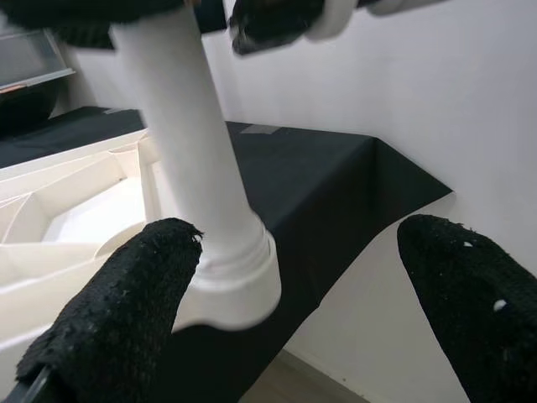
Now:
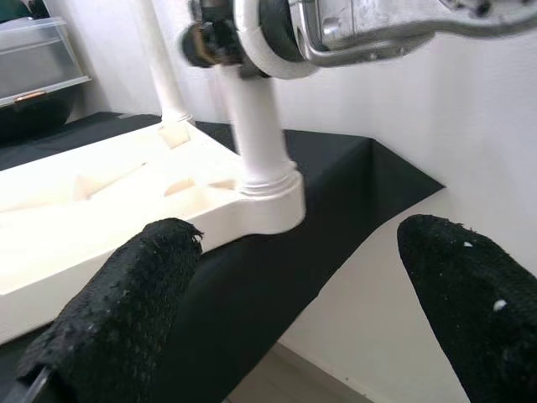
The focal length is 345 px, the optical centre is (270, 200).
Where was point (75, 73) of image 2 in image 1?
[58, 65]
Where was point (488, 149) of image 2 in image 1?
[500, 151]
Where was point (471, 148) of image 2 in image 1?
[482, 149]
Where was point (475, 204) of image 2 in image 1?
[483, 208]
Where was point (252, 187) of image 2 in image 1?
moved
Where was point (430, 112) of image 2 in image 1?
[438, 112]
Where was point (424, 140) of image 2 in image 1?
[431, 141]
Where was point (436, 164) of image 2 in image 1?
[443, 167]
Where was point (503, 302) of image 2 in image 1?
on the gripper
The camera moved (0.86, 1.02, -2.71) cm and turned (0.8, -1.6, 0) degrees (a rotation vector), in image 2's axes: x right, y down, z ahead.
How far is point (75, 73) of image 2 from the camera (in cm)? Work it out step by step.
Match in image 1: (58, 65)
Lens distortion: small
Corrected for the turn = (58, 65) rotated by (-0.8, 1.6, 0) degrees = (72, 73)
Parallax in x = 72 - 75 = -3 px, too small to triangulate
Depth ~ 87.3 cm
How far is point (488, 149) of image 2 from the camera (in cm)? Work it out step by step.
Match in image 1: (500, 151)
Lens distortion: small
Corrected for the turn = (500, 151) rotated by (-0.8, 1.6, 0) degrees = (514, 155)
Parallax in x = 514 - 488 = 26 px
Pixels from centre = 514 - 270 = 244 px
Depth = (focal length * move right - pixels from centre * move ahead) / parallax = (345 * 0.86 - 244 * (-2.71)) / 26 = (296.7 - (-661.24)) / 26 = 957.94 / 26 = 36.8 cm
